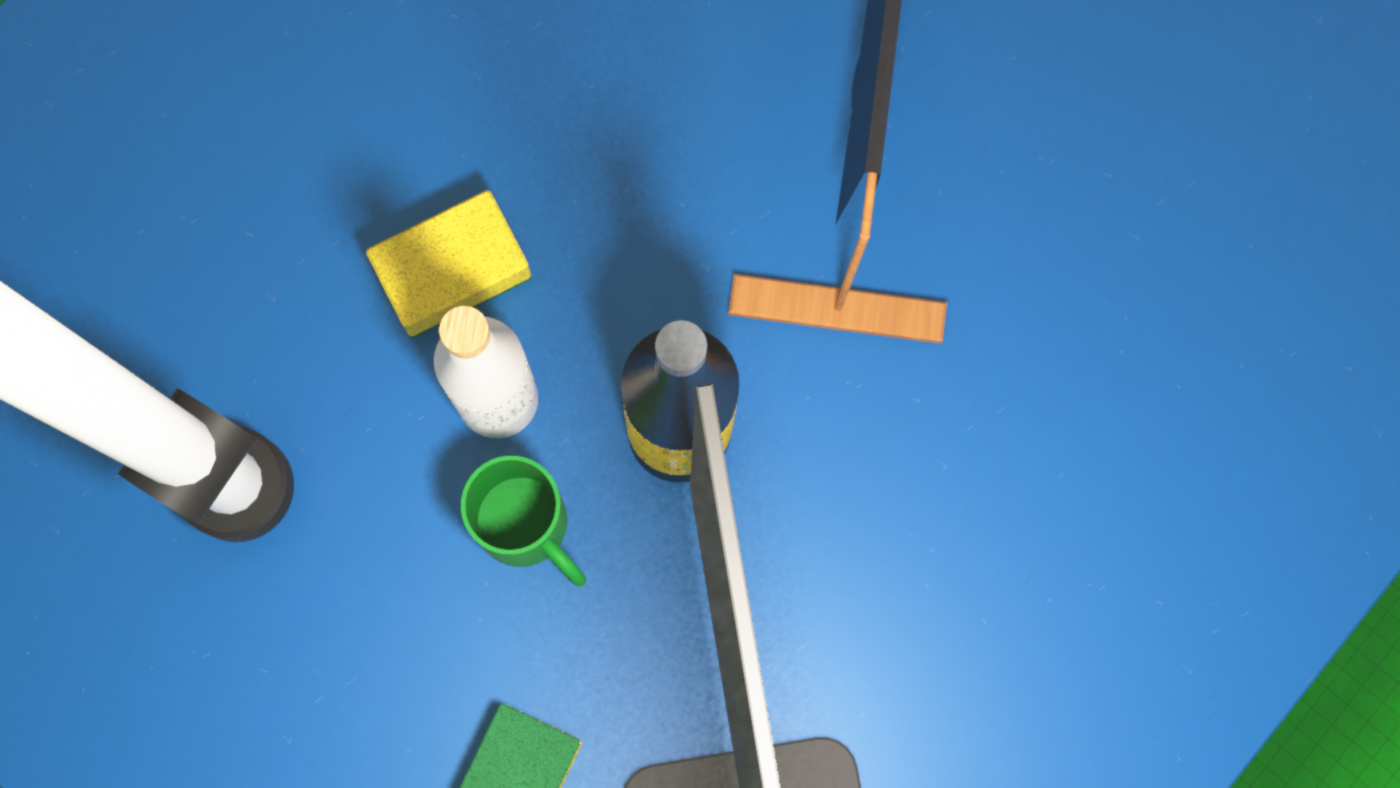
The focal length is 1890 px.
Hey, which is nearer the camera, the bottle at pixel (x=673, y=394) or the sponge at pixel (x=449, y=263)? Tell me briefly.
Should be the bottle.
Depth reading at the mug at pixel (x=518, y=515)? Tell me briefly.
The depth is 1.38 metres.
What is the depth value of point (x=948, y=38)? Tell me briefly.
Point (x=948, y=38) sits about 1.45 metres away.
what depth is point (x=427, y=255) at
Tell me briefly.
Depth: 1.37 metres.
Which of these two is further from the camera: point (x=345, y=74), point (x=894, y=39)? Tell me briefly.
point (x=345, y=74)
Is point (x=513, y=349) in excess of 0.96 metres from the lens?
yep
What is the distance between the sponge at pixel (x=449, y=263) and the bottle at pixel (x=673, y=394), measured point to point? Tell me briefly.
Close to 0.29 metres.
